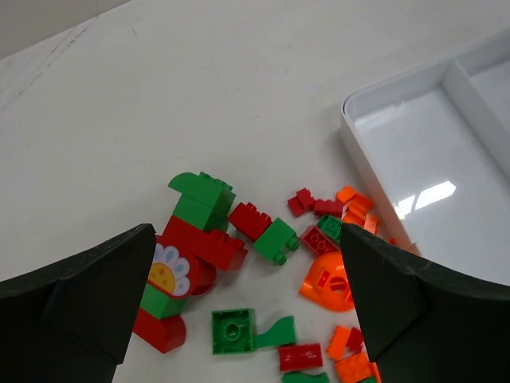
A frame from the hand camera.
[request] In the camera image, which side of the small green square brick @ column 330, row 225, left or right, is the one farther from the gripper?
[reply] Right
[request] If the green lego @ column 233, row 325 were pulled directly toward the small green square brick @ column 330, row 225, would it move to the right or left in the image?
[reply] Right
